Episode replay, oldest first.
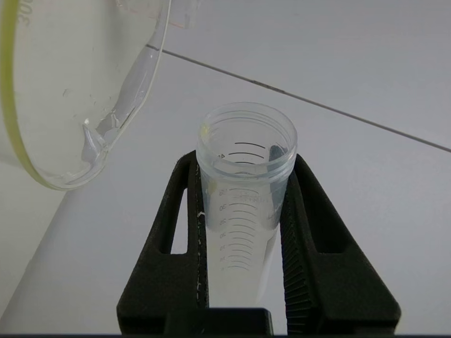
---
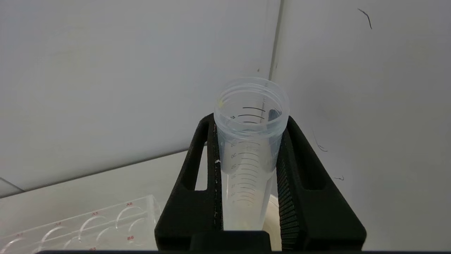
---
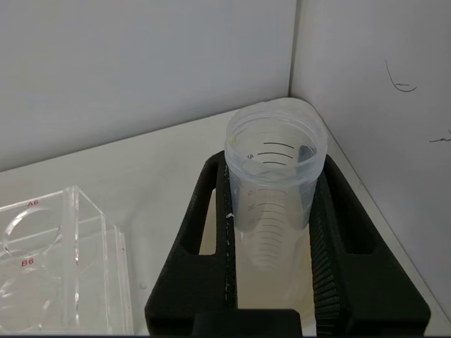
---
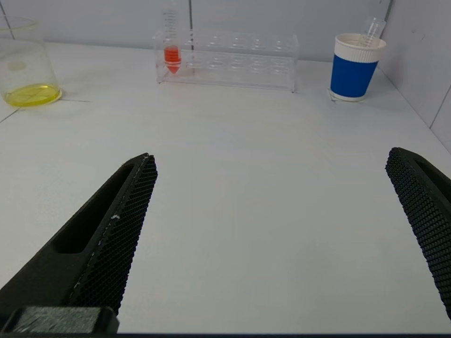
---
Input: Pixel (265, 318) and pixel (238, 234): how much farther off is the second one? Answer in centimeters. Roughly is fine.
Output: 6 centimeters
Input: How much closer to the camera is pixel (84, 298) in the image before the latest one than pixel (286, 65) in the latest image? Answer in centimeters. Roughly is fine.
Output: 34 centimeters
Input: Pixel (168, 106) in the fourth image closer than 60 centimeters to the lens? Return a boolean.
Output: True
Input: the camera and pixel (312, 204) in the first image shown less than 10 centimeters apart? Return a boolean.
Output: False
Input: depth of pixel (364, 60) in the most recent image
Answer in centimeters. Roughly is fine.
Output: 44 centimeters
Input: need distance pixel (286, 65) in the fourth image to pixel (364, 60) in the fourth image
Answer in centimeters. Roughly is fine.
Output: 14 centimeters
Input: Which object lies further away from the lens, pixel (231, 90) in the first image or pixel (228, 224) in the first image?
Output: Pixel (231, 90) in the first image
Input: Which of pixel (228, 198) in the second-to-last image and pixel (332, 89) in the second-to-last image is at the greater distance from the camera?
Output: Pixel (332, 89) in the second-to-last image
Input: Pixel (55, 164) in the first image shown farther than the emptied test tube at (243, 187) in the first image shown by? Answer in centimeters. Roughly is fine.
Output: 14 centimeters
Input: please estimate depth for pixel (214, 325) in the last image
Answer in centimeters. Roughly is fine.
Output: 21 centimeters
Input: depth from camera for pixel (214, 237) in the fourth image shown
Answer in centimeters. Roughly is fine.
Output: 27 centimeters
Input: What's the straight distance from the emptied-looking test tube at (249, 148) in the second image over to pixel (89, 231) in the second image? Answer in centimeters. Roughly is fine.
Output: 22 centimeters
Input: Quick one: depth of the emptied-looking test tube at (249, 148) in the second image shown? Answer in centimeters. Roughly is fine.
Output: 14 centimeters
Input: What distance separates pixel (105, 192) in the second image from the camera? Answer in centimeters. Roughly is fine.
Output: 34 centimeters
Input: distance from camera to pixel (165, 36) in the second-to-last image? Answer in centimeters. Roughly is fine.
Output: 25 centimeters
